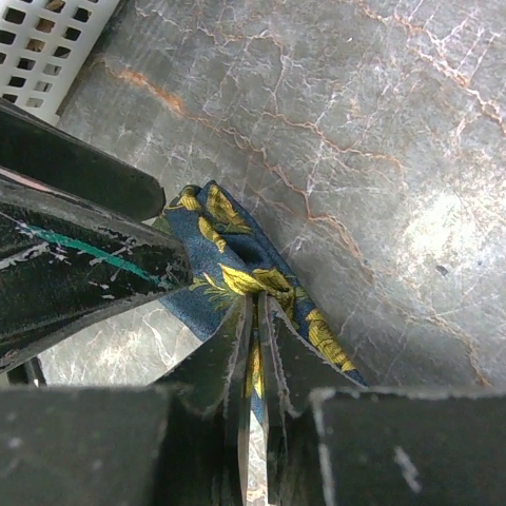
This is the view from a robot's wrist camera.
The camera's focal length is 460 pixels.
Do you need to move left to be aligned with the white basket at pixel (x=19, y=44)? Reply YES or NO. YES
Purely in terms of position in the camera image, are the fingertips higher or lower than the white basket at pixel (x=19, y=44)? lower
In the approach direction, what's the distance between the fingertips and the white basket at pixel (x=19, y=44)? 10.8 cm
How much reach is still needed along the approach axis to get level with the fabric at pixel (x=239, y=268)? 0.6 cm
